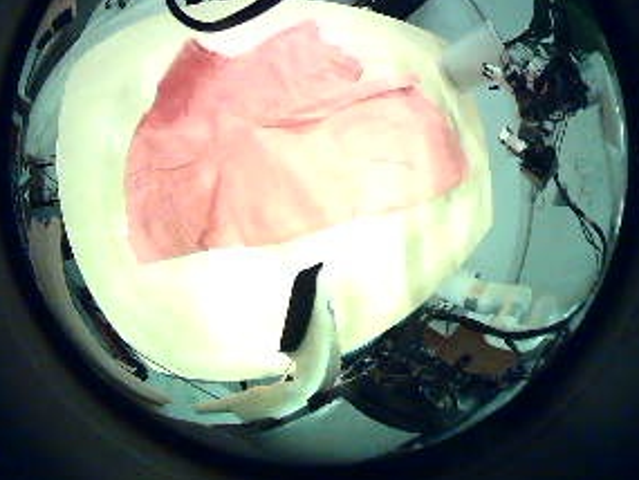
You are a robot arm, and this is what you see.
How long would a straight line from the spot at pixel 193,70 to the spot at pixel 445,142 be in centimetres?

49.6 centimeters.

Depth of the spot at pixel 330,198 from the viewer in centimetres?

20.8 centimeters.

how far away is the spot at pixel 328,57 from the spot at pixel 332,140
[centimetres]

14.0 centimeters.

The spot at pixel 380,164 vs the spot at pixel 445,142: is the first one nearer the camera? Answer yes or no.

Yes.

How far off is the spot at pixel 193,70 from whoever took this picture in centimetres?

9.4 centimeters.

